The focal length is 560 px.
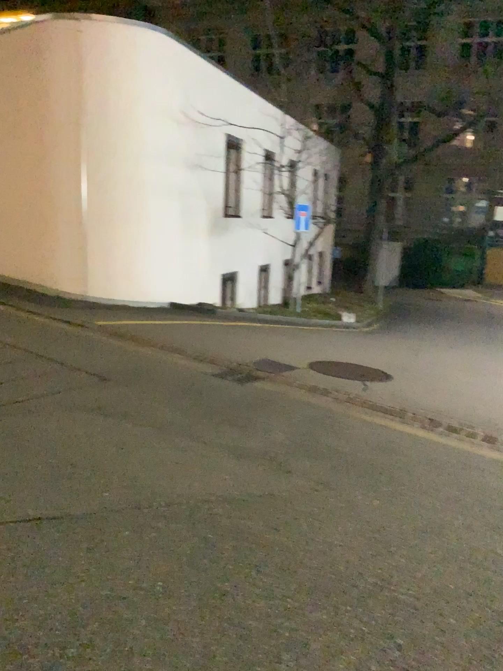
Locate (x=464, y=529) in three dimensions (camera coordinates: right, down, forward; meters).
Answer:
(1.22, 1.15, 3.18)

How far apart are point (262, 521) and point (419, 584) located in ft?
2.84

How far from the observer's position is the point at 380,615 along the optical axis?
242cm

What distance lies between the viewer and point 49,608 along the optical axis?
2.29 meters

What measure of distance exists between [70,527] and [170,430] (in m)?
1.48

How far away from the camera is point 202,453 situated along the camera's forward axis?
391 cm

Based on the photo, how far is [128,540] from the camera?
110 inches

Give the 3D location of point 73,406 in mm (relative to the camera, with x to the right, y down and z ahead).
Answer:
(-1456, 642, 4582)

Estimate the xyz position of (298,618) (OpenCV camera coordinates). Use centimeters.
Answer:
(20, 122, 235)

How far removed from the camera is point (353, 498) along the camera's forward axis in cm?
343

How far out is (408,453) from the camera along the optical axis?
420cm

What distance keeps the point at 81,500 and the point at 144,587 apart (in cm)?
84

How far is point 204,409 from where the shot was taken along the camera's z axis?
482cm

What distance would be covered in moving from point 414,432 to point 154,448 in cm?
216

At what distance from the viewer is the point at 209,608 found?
2.37 metres

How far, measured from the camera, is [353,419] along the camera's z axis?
485 centimetres

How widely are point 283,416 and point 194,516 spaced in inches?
72.7

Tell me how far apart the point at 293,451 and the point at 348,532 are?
1085 mm
